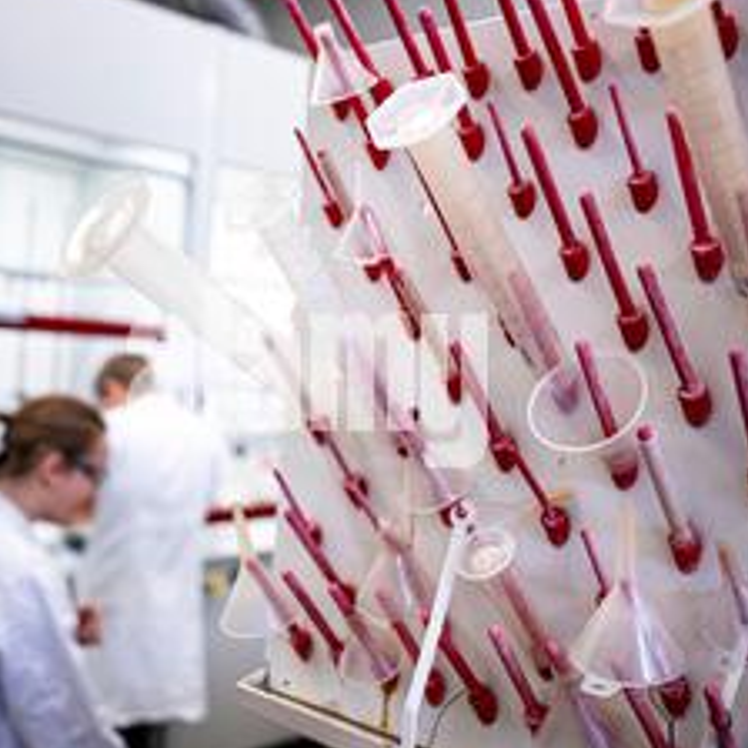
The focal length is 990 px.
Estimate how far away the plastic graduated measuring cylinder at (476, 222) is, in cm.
80.5
